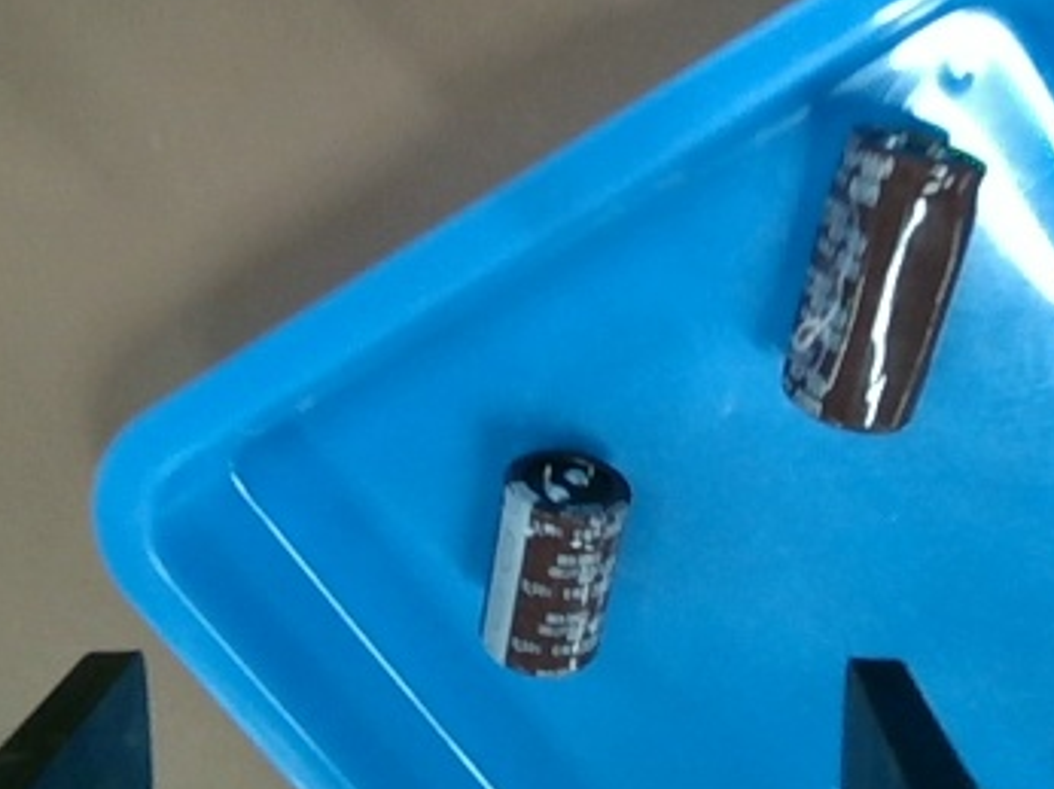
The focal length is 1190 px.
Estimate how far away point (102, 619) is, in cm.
31.8
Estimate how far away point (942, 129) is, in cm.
25.8
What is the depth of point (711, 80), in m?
0.229
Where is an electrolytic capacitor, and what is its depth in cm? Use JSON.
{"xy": [565, 513], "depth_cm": 26.4}
